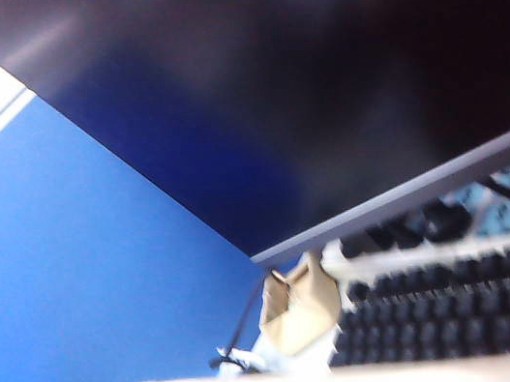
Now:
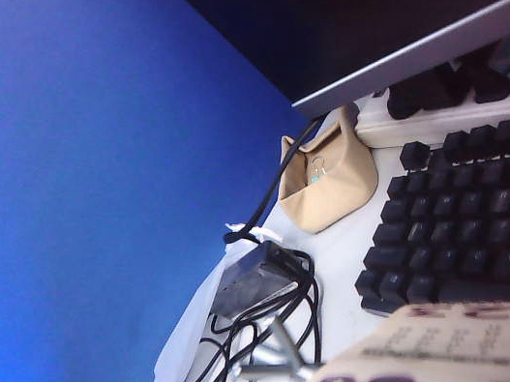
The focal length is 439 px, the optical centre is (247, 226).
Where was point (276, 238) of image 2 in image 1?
[259, 362]
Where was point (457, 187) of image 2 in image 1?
[381, 321]
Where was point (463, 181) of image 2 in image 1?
[384, 316]
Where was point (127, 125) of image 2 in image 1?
[135, 265]
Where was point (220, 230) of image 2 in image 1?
[214, 353]
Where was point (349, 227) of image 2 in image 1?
[319, 350]
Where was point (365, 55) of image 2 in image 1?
[290, 233]
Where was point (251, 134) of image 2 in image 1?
[240, 267]
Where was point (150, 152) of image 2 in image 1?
[153, 286]
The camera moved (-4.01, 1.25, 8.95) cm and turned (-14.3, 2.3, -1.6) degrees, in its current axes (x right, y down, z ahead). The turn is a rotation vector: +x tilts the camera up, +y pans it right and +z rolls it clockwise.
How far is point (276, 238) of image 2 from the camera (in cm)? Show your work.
In image 1: (259, 362)
Lens distortion: small
With the camera's turn undone = (259, 362) rotated by (14.3, -2.3, 1.6) degrees = (239, 248)
Disparity in x = 239 - 276 = -37 px
Pixels from centre = 239 - 247 = -8 px
Depth = (focal length * move right - pixels from centre * move ahead) / disparity = (439 * (-4.01) - (-8) * 8.95) / (-37) = (-1760.39 - (-71.6)) / (-37) = -1688.79 / (-37) = 45.6 cm
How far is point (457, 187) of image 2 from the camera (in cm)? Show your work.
In image 1: (381, 321)
Lens distortion: small
With the camera's turn undone = (381, 321) rotated by (14.3, -2.3, 1.6) degrees = (358, 213)
Disparity in x = 358 - 457 = -99 px
Pixels from centre = 358 - 247 = 111 px
Depth = (focal length * move right - pixels from centre * move ahead) / disparity = (439 * (-4.01) - 111 * 8.95) / (-99) = (-1760.39 - 993.45) / (-99) = -2753.84 / (-99) = 27.8 cm
